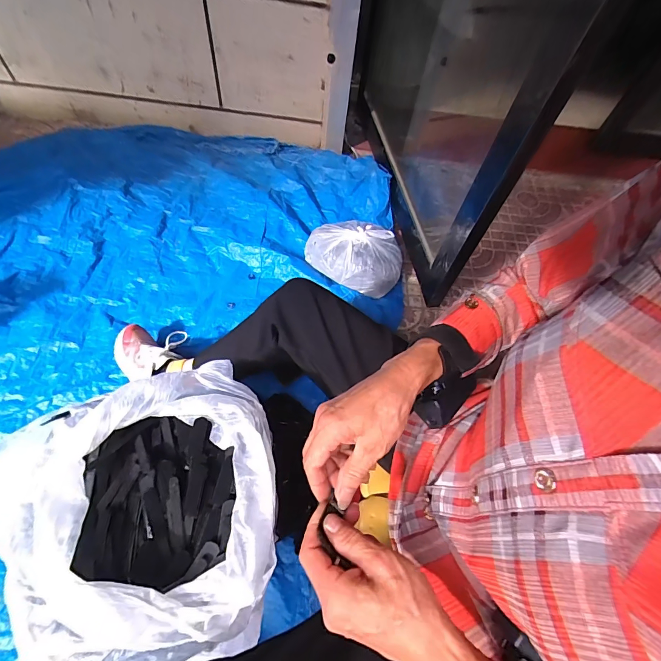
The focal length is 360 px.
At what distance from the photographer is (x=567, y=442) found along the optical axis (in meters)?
0.20

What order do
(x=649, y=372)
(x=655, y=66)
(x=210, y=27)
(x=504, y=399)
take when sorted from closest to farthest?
(x=649, y=372) → (x=504, y=399) → (x=210, y=27) → (x=655, y=66)

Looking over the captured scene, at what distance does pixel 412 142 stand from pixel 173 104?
870 mm

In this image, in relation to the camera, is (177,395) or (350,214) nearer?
(177,395)

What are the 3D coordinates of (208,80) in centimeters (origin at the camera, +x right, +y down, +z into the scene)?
(-38.5, -78.9, 113.3)

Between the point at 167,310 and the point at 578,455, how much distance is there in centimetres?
94.6

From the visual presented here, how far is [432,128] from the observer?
1423 millimetres

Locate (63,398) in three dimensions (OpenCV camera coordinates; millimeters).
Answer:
(-597, 153, 803)

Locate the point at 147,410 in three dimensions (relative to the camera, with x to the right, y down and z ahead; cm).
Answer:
(-22.1, 9.6, 43.3)

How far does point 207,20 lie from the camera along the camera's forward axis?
0.98 meters

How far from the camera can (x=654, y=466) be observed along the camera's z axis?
167 mm

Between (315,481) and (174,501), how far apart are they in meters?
0.22

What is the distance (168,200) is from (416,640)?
123.2cm

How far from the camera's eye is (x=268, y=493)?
418 millimetres

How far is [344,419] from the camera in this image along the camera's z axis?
28.4 cm

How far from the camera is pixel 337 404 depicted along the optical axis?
29.8 cm

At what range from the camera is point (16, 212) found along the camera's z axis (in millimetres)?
990

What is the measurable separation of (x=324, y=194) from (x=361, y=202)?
12.9 centimetres

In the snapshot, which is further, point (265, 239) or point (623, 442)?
point (265, 239)

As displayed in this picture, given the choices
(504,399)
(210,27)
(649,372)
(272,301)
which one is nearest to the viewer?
(649,372)

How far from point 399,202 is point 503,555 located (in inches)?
42.18

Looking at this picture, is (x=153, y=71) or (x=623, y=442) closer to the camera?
(x=623, y=442)

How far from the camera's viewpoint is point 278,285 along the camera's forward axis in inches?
39.95
